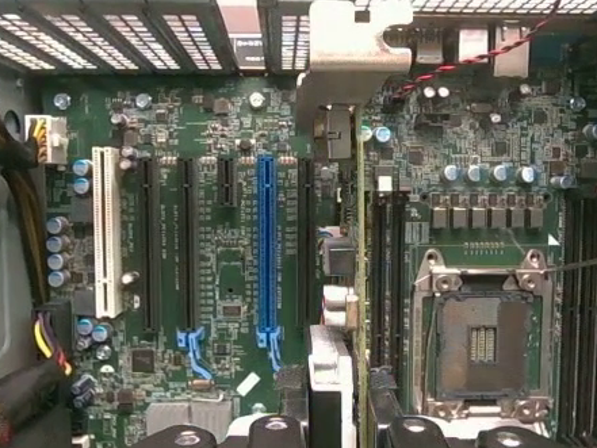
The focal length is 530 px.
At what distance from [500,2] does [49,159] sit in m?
0.218

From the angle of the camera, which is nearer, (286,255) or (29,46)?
(29,46)

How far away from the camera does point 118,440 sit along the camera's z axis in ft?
0.935

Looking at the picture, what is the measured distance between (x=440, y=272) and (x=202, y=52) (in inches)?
6.36

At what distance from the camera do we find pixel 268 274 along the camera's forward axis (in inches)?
10.89

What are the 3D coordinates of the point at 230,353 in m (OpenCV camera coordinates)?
(-0.036, 0.069, 0.283)

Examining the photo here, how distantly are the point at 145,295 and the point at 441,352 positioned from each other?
0.523ft

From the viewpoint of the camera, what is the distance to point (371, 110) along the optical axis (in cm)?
28.0

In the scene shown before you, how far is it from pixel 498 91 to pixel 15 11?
0.226 meters

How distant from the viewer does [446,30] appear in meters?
0.261

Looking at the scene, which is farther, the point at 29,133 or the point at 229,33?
the point at 29,133

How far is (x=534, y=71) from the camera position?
0.280 metres

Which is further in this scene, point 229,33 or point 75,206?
point 75,206

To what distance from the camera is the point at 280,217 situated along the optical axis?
0.921 ft

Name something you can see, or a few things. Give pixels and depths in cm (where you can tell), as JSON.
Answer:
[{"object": "motherboard", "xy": [210, 230], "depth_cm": 28.1}, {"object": "gpu", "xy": [332, 378]}]

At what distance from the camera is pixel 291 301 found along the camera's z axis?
283mm

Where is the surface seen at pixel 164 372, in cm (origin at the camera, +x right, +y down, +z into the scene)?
(-7.1, 7.9, 28.4)

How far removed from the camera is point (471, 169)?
0.273 metres
